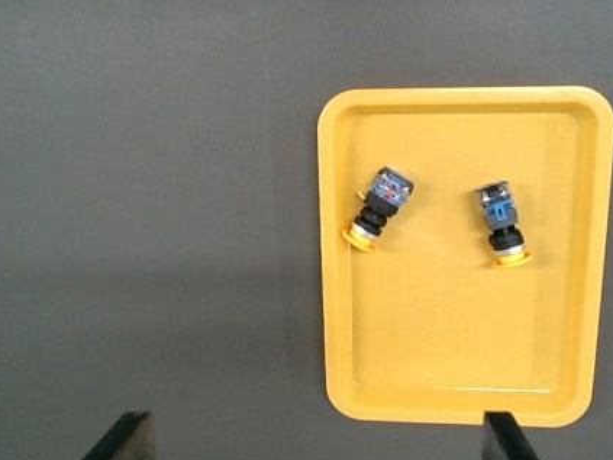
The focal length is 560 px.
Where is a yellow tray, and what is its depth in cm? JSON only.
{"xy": [438, 337], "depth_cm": 58.7}
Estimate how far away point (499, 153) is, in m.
0.54
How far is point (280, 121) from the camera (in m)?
0.56
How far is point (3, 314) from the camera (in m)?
0.64
